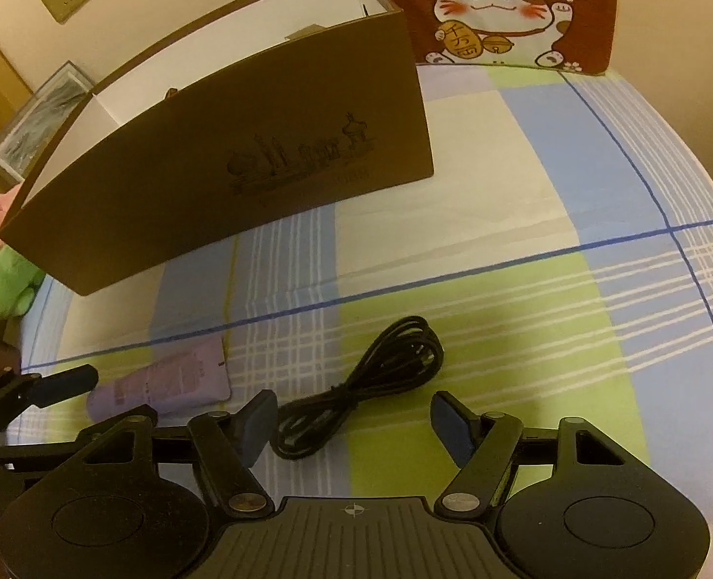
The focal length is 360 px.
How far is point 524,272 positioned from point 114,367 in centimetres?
29.2

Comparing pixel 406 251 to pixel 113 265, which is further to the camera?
pixel 113 265

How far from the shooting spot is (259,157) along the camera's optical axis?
0.200m

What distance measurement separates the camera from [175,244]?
25.3cm

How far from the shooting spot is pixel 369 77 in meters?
0.165

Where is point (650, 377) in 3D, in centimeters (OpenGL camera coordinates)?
(15.1, -4.2, -13.7)

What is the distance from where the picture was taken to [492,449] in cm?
7.4

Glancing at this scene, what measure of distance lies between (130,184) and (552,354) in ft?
0.863

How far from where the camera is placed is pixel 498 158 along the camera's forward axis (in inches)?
8.98

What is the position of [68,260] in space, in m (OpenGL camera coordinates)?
(-0.245, 0.029, -0.237)

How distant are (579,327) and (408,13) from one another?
11.84 inches

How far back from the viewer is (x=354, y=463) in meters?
0.161

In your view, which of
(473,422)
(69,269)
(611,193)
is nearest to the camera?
(473,422)

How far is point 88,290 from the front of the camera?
28.1 centimetres

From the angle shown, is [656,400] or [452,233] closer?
[656,400]

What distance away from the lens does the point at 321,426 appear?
0.164 metres

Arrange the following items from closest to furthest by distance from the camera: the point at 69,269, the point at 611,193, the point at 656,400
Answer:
1. the point at 656,400
2. the point at 611,193
3. the point at 69,269

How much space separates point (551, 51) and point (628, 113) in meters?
0.091

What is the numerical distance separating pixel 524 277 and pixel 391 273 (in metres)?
0.076

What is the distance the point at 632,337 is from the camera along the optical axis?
0.149 metres

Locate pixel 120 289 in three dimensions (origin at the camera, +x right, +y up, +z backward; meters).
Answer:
(-0.208, 0.003, -0.272)

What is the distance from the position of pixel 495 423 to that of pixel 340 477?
0.330ft

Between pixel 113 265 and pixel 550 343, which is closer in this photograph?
pixel 550 343
